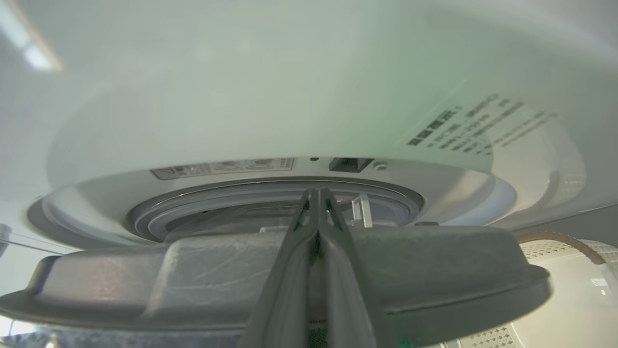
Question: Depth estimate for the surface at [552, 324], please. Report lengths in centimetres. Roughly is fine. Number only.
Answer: 34

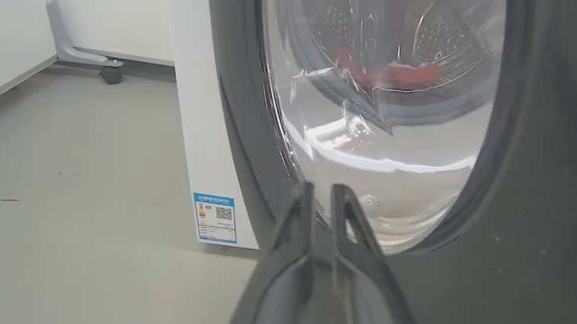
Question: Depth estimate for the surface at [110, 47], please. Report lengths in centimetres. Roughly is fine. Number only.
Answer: 120

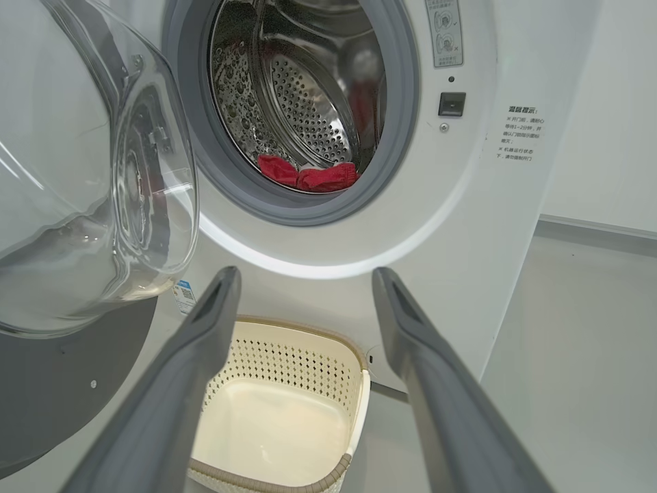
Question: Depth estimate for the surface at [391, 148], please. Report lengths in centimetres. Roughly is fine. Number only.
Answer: 37

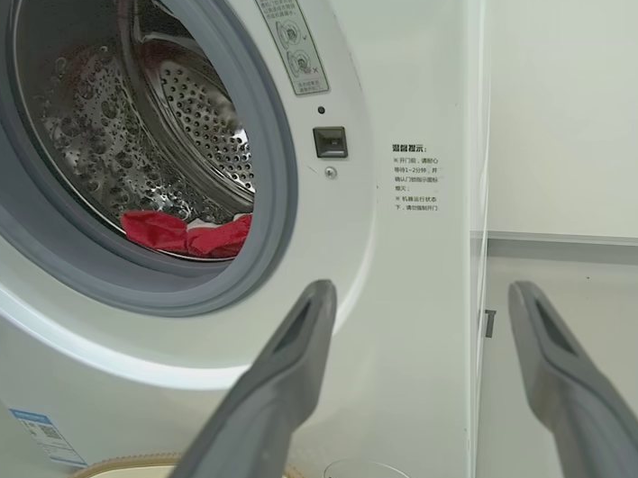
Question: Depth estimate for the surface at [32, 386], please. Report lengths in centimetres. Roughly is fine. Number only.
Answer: 56

